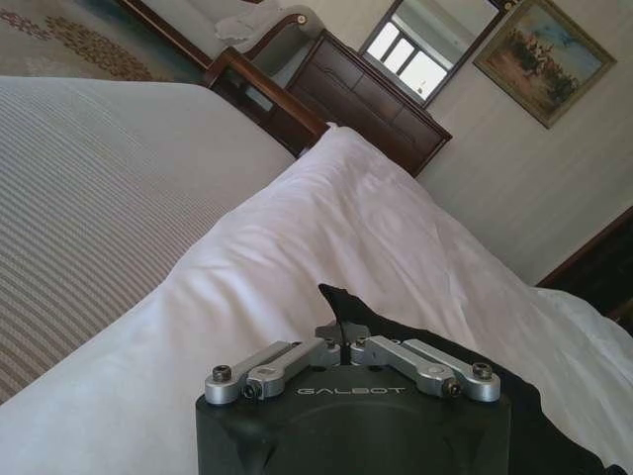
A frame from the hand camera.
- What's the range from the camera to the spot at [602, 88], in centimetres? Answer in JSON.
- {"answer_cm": 288.7}
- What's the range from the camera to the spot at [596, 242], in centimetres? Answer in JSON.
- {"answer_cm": 318.8}
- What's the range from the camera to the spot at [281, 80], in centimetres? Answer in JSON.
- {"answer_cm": 310.7}
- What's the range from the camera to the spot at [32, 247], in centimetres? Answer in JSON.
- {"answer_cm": 41.6}
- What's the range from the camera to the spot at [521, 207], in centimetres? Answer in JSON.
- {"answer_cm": 327.3}
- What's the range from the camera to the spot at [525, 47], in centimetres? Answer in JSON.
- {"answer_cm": 285.3}
